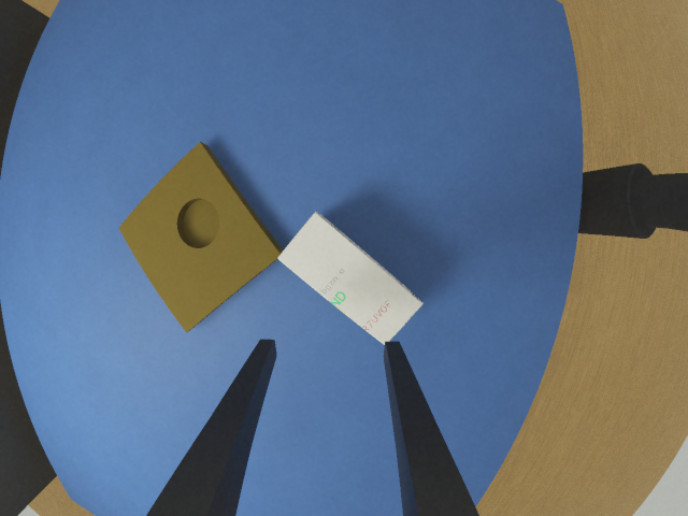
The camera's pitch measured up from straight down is 7°.
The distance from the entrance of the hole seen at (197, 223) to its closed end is 0.010 metres.
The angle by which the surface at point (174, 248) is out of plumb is 90°.
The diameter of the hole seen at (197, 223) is 0.039 metres.
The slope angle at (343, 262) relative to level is 0°.
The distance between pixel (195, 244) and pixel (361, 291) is 0.144 metres.
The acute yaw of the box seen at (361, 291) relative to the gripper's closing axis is 40°.
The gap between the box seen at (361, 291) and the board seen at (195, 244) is 0.005 metres.
